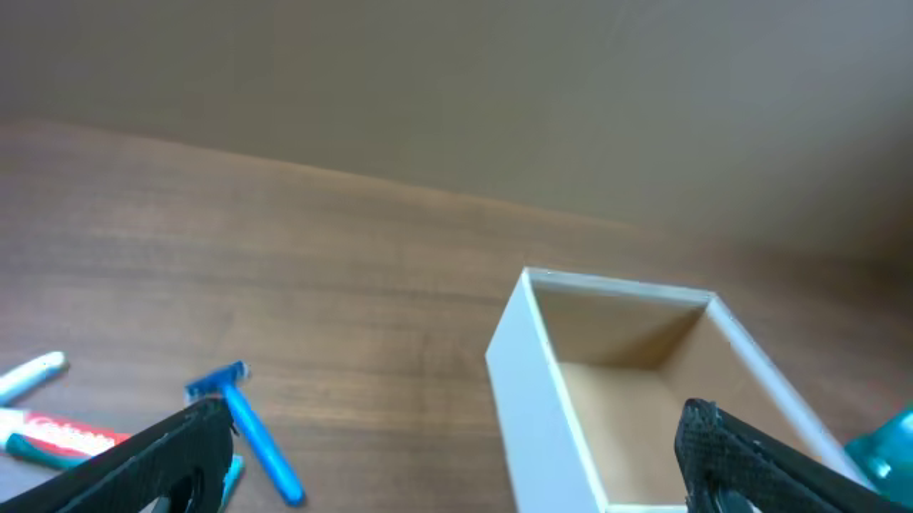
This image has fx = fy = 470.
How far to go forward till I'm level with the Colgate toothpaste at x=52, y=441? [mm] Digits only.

120

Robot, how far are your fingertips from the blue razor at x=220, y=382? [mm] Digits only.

287

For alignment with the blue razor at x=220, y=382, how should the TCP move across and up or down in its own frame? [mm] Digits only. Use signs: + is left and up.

+166, -149

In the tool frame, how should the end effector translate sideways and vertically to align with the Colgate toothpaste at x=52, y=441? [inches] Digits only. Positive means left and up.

+9.2, -5.5

